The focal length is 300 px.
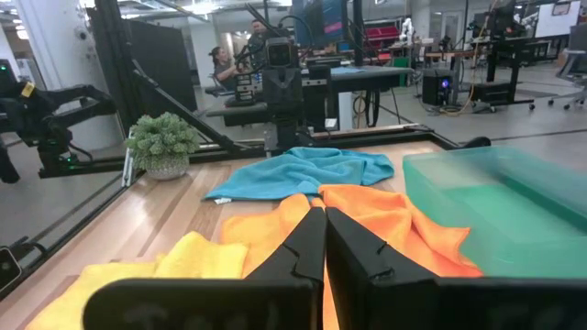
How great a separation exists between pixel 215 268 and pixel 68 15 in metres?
3.891

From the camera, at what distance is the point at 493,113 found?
3.510 meters

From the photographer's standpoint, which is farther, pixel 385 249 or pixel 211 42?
pixel 211 42

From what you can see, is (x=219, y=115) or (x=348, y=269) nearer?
(x=348, y=269)

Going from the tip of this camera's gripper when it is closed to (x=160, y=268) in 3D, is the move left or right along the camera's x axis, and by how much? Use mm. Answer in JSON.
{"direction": "left", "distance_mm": 166}

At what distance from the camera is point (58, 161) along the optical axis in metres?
0.771

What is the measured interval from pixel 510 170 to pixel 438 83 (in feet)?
11.957

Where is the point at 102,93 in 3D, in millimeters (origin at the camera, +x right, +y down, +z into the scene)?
(-552, -213, 860)

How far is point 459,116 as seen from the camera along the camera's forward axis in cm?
348.3

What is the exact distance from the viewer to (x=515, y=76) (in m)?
3.475

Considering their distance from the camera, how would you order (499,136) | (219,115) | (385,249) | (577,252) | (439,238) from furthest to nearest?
(499,136) > (219,115) > (439,238) > (577,252) > (385,249)

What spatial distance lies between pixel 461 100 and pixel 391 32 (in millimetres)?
1539

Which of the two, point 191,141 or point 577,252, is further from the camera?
point 191,141

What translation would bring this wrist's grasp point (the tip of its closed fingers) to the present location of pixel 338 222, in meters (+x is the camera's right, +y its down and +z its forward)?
(0.004, -0.002, -0.019)

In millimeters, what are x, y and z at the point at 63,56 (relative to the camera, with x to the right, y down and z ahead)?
(-2373, -1145, 3067)

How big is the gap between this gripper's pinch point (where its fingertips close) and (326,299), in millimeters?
231

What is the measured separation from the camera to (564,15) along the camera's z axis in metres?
3.958

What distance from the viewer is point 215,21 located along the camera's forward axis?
12.954 ft

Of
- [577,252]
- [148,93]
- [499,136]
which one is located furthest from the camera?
[499,136]

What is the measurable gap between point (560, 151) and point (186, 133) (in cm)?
291.3

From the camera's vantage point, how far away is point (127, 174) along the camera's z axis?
679mm

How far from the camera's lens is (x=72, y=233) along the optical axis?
0.491m

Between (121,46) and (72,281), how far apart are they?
500mm

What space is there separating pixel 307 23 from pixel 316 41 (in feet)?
0.392

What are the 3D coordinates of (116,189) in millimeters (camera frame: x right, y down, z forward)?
(-392, 51, 663)

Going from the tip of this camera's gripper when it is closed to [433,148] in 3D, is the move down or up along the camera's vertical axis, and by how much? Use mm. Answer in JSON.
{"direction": "up", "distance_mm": 62}

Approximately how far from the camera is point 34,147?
763 mm
